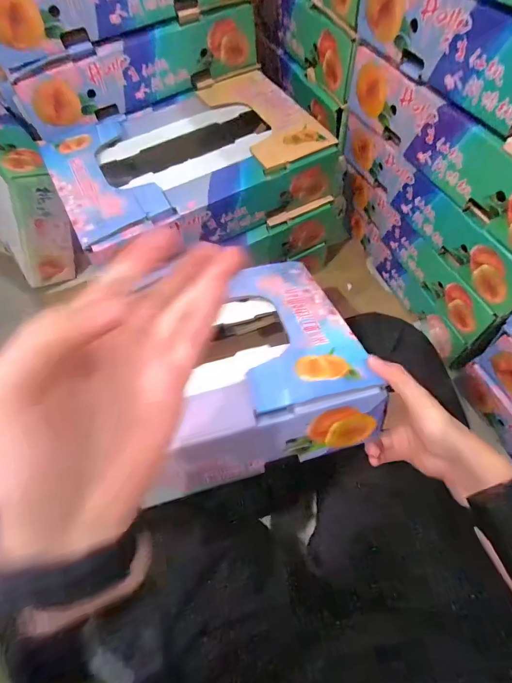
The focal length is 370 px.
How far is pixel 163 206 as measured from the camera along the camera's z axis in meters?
0.505

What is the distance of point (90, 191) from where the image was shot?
53.0 centimetres

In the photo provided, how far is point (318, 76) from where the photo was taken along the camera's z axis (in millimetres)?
654

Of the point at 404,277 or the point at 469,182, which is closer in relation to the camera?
the point at 469,182

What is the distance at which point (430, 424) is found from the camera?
1.139ft

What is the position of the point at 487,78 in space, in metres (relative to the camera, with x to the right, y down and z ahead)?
(0.240, -0.273, 0.385)

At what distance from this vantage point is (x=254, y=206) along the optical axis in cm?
57.1

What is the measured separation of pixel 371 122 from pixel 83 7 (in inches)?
17.04

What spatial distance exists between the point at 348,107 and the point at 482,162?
27.6 centimetres

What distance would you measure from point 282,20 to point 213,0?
15.5cm

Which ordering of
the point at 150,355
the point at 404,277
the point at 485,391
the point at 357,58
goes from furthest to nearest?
the point at 404,277, the point at 485,391, the point at 357,58, the point at 150,355

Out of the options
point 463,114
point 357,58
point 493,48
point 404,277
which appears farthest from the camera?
point 404,277

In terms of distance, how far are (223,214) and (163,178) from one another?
3.86 inches

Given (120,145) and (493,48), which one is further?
(120,145)

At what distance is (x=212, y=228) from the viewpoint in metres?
0.562

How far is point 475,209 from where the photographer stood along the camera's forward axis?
470mm

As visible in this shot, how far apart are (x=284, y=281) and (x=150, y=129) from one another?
1.129ft

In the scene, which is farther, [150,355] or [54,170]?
[54,170]

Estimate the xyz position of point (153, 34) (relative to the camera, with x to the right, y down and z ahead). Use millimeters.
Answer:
(-156, -469, 568)

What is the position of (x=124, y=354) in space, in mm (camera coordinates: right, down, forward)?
(-68, 7, 192)

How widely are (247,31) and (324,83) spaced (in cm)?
15.5

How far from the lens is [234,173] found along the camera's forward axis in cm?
52.9

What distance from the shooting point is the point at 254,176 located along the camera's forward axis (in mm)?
533
